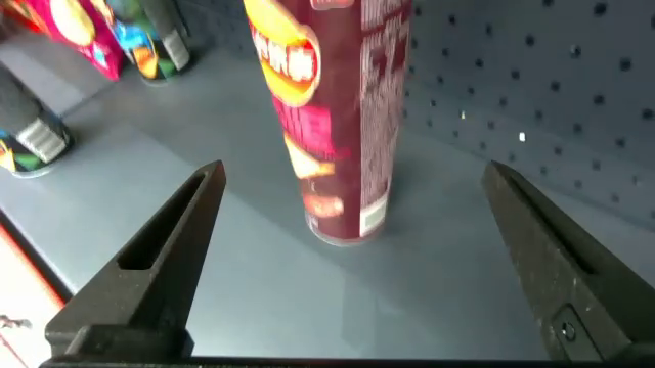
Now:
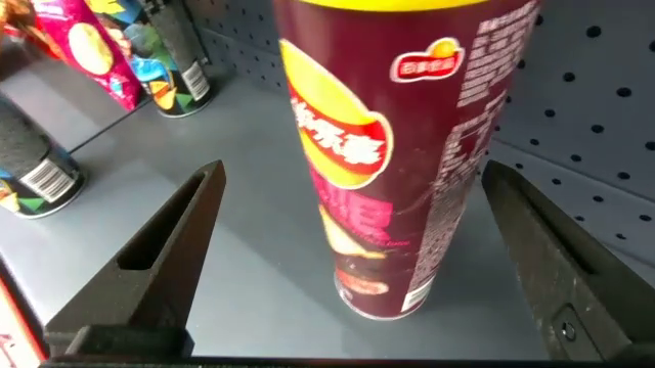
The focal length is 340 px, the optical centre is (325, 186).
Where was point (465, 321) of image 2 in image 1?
[415, 243]
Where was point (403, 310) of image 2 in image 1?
[362, 233]
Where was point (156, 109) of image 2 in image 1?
[140, 78]
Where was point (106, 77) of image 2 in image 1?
[90, 47]
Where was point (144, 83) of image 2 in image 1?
[128, 51]
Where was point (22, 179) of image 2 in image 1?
[19, 138]
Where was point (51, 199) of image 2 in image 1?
[46, 159]
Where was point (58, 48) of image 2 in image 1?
[40, 19]
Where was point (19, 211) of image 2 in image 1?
[16, 169]
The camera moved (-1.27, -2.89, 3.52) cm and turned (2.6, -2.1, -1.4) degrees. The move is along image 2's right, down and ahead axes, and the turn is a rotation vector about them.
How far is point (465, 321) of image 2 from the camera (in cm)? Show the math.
Match in image 1: (415, 243)
Lens distortion: small
With the camera's turn undone = (415, 243) rotated by (-2.6, 2.1, 1.4) degrees = (428, 262)
Parallax in y = 262 − 321 = -59 px
Pixels from centre = 262 − 186 = 76 px
Depth = (focal length × move down − pixels from centre × move ahead) / parallax = (340 × (-2.89) − 76 × 3.52) / (-59) = (-982.6 − 267.52) / (-59) = -1250.12 / (-59) = 21.2 cm
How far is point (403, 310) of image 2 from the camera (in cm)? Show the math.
Match in image 1: (362, 233)
Lens distortion: small
With the camera's turn undone = (362, 233) rotated by (-2.6, 2.1, 1.4) degrees = (374, 250)
Parallax in y = 250 − 310 = -60 px
Pixels from centre = 250 − 186 = 64 px
Depth = (focal length × move down − pixels from centre × move ahead) / parallax = (340 × (-2.89) − 64 × 3.52) / (-60) = (-982.6 − 225.28) / (-60) = -1207.88 / (-60) = 20.1 cm
